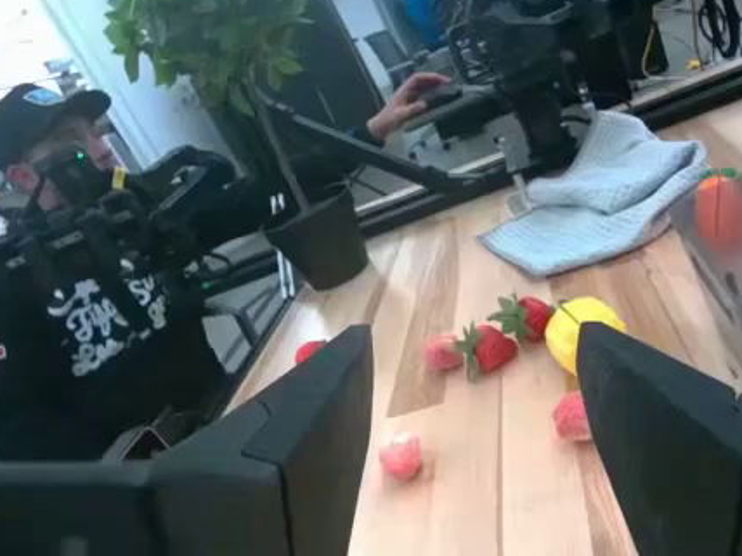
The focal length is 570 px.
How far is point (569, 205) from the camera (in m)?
0.57
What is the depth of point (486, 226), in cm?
65.3
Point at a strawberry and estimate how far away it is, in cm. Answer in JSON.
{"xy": [488, 349], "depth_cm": 39.9}
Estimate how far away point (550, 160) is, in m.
0.71
